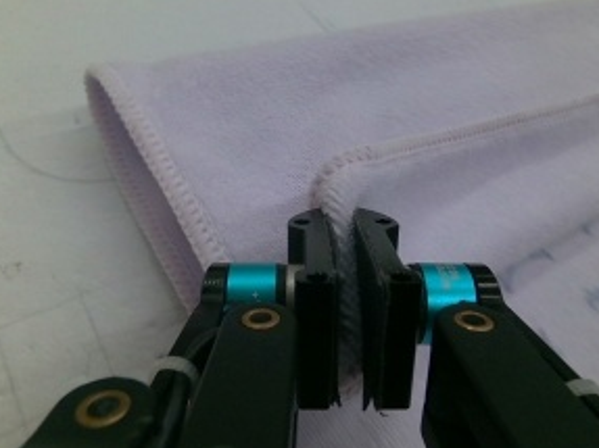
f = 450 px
- How far from the camera would you say point (437, 132) is, in cm? No need to be exact. Leave out the unit.
= 18
- The stitched hem located at (478, 128) vs point (270, 203), which is nearer the lens?
= point (270, 203)
- Is point (178, 105) further away from the camera than point (272, 357)?
= Yep
